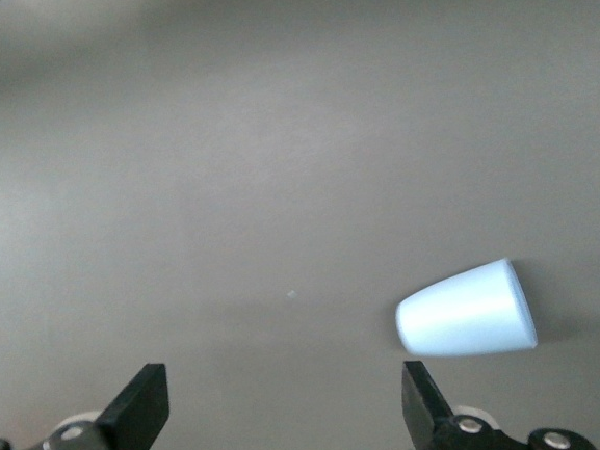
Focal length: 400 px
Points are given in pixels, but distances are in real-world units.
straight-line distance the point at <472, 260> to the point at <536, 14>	0.225 m
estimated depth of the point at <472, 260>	0.387 m
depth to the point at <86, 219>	0.594 m
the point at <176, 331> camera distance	0.550 m
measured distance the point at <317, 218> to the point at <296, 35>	0.198 m
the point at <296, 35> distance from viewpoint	0.436 m
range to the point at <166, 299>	0.550 m
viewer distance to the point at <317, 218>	0.449 m
